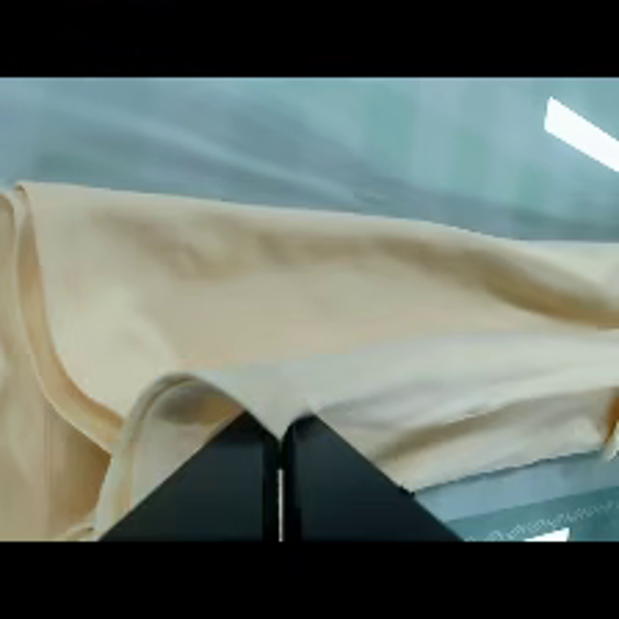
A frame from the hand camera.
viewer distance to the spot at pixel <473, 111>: 38.1 centimeters
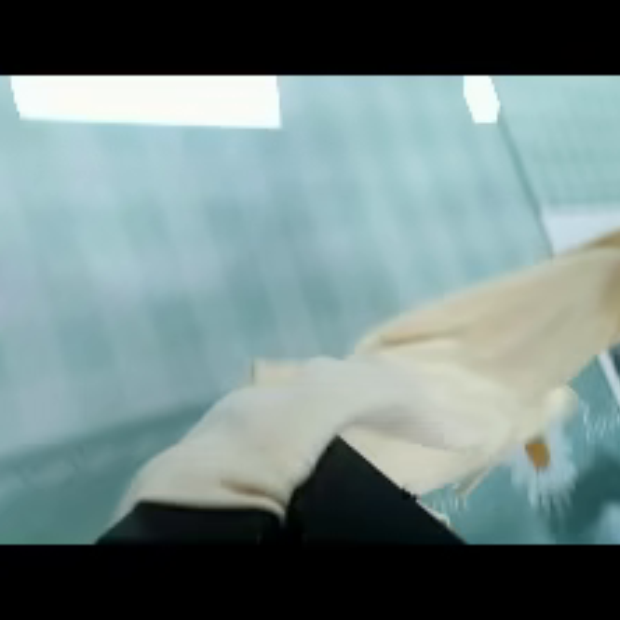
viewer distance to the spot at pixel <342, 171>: 69.2 centimeters
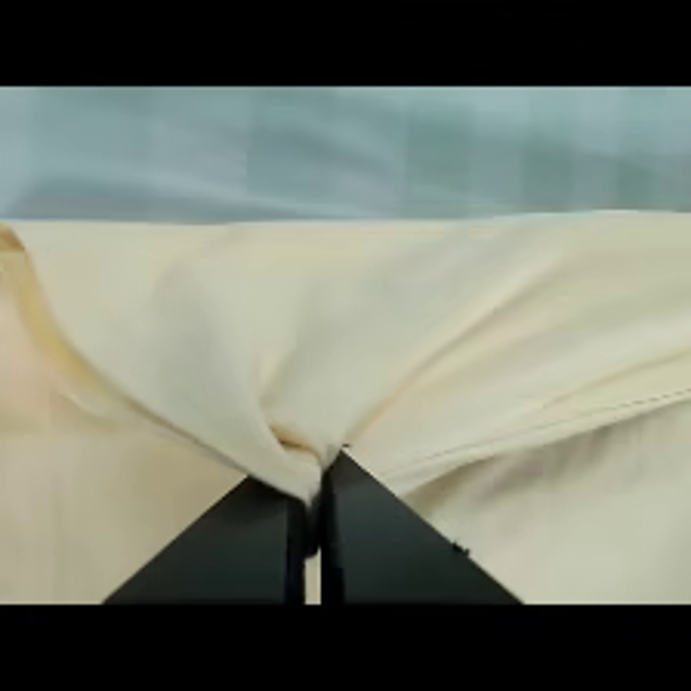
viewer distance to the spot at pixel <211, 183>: 26.9 centimeters
